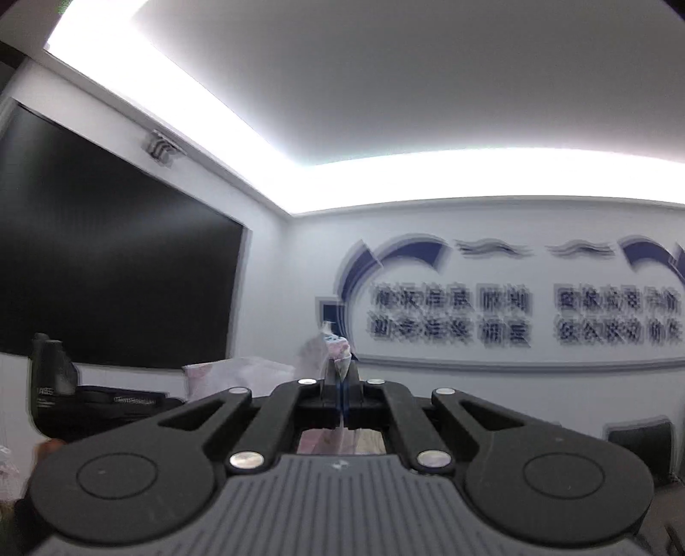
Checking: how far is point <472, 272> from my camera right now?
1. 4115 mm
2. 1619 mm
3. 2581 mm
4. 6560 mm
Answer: 3
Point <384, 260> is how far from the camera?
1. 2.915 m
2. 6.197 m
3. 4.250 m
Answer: 1
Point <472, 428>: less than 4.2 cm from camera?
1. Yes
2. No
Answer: 2
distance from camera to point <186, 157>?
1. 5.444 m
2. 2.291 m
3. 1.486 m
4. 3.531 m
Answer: 2
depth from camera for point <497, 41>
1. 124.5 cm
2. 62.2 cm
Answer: 1
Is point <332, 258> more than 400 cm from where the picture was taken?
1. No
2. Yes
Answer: 1
